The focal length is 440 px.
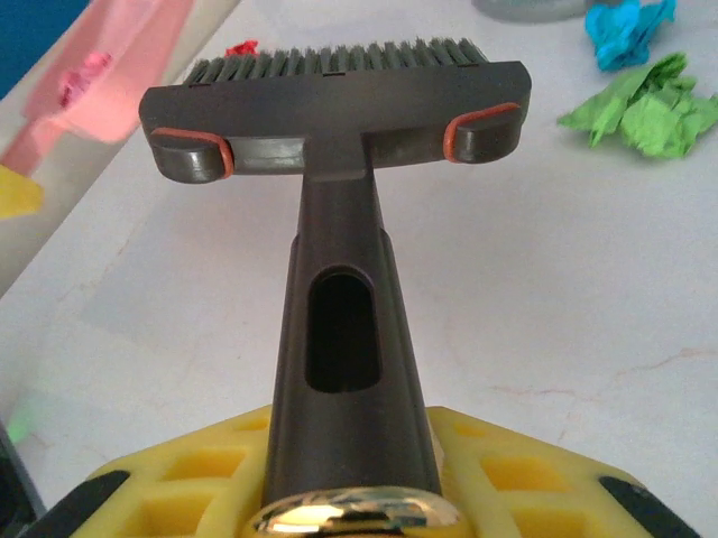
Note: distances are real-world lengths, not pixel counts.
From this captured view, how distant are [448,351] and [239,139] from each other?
0.157 meters

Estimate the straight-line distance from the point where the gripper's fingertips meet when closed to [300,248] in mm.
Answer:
40

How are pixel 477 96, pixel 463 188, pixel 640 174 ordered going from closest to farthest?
pixel 477 96, pixel 640 174, pixel 463 188

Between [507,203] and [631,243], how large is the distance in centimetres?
7.2

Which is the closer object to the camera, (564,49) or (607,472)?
(607,472)

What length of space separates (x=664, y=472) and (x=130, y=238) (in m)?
0.493

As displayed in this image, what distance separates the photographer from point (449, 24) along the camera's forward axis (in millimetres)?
394

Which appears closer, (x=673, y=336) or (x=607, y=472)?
(x=607, y=472)

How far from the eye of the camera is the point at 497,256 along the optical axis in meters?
0.252

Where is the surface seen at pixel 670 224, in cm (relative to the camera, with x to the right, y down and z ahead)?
(15.4, -2.2, 21.5)

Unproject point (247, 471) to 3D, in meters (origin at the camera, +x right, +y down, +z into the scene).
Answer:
(-0.016, 0.030, 0.065)

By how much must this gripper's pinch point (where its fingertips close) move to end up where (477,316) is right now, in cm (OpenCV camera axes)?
(6.4, -0.8, 14.6)

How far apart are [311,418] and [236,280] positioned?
1.003 ft

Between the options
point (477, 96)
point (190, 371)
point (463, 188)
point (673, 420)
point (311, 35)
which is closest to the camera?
point (477, 96)

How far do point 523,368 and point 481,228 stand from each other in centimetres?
9.0

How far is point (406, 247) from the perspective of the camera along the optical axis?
287mm

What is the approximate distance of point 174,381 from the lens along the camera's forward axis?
0.329 m

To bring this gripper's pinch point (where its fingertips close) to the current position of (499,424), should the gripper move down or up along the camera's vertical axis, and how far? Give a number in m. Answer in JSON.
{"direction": "down", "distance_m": 0.039}

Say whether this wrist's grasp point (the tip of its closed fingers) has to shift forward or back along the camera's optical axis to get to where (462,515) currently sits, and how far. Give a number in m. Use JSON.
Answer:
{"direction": "back", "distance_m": 0.036}

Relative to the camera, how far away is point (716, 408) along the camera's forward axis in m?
0.171

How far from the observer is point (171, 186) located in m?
0.496

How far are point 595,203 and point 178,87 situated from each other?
21.4 cm

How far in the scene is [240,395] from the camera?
292 mm

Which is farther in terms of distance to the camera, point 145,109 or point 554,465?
point 145,109

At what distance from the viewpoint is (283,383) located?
70 mm

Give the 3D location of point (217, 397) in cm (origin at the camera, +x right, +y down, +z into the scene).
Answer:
(-9.6, 8.8, 30.0)

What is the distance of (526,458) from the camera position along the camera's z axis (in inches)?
2.82
